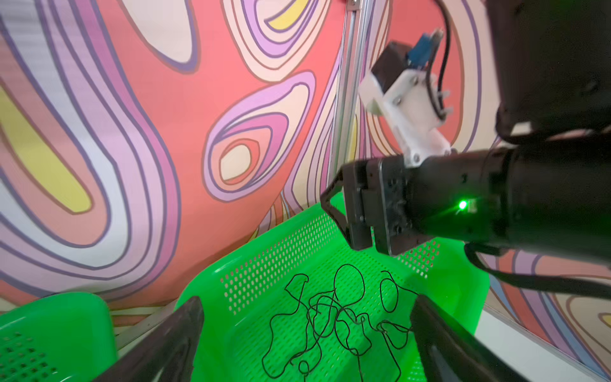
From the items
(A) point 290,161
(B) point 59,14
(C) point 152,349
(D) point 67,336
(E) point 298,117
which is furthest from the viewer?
(A) point 290,161

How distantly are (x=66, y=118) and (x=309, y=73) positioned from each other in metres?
0.34

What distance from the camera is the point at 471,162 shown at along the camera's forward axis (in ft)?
0.45

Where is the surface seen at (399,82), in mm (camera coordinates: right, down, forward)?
(72, -77, 167)

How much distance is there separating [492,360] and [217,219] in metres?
0.38

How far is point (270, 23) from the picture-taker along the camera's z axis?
0.32 meters

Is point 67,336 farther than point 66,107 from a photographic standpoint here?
Yes

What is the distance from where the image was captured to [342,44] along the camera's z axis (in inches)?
16.85

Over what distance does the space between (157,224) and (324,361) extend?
0.967ft

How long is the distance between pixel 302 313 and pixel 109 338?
0.758 ft

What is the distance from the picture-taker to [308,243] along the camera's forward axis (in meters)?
0.40

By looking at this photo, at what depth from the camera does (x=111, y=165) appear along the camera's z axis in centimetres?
25.4

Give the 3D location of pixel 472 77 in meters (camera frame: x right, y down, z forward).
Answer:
(0.252, -0.156, 0.323)

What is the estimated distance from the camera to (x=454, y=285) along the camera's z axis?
321 mm

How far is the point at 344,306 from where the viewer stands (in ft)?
1.13

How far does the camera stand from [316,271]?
400mm

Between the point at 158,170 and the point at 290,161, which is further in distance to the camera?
the point at 290,161

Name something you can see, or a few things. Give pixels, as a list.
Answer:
- black cables [325,314]
